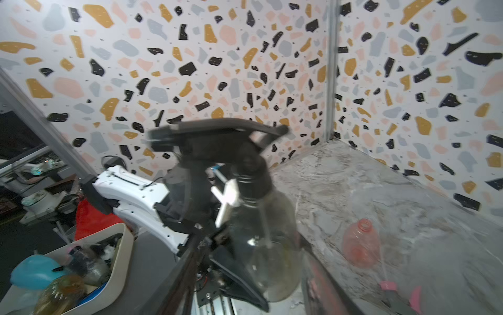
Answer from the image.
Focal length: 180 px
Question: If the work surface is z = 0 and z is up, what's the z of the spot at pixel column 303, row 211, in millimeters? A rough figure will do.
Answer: 0 mm

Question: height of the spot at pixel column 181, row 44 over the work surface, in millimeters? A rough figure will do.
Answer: 540 mm

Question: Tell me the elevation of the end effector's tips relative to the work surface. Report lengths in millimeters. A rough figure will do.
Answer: 454 mm

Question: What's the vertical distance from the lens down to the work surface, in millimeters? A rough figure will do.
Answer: 548 mm

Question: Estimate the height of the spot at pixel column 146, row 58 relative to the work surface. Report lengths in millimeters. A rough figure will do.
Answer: 533 mm

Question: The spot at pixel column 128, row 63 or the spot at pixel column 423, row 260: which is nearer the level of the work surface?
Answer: the spot at pixel column 423, row 260

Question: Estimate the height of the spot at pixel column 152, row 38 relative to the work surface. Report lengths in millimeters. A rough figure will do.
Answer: 573 mm

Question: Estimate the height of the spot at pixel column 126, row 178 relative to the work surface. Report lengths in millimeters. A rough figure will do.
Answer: 348 mm

